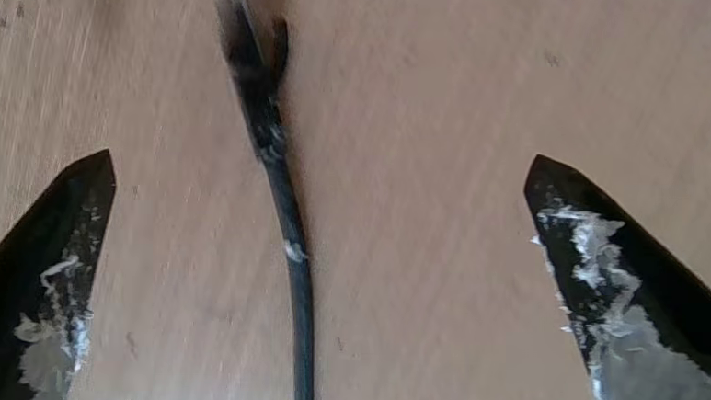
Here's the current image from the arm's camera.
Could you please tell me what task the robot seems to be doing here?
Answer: The gripper seems to be positioning itself to pick up a black cable.
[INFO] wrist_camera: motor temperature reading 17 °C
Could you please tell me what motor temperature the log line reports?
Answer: 17 °C
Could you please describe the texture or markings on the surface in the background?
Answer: Fine, wood-like streaks
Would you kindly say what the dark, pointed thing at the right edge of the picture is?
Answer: It appears to be one of the gripper's fingers.
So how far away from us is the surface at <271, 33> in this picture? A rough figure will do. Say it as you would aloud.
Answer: Six inches
